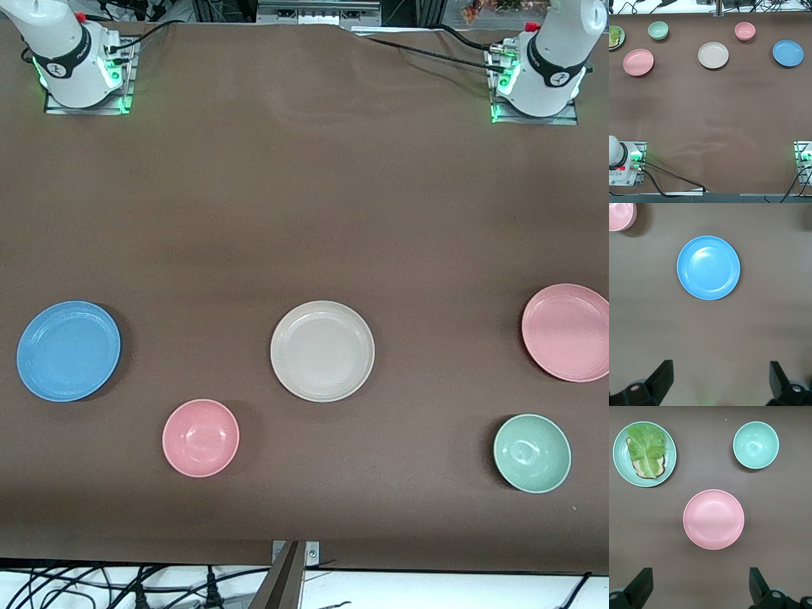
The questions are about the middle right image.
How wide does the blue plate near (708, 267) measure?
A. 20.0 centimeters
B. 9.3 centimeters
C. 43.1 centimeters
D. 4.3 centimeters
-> A
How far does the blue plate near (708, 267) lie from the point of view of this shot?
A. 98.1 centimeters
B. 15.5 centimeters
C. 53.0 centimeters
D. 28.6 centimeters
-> C
